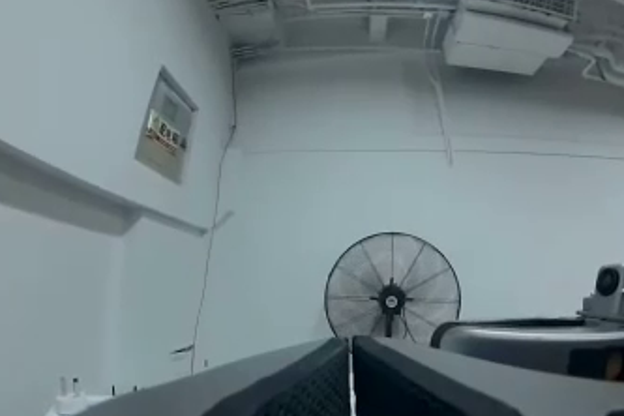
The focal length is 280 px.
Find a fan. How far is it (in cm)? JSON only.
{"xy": [396, 287], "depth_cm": 156.1}
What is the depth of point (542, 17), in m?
1.631
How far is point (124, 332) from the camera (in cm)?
106.8
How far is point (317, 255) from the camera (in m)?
1.830
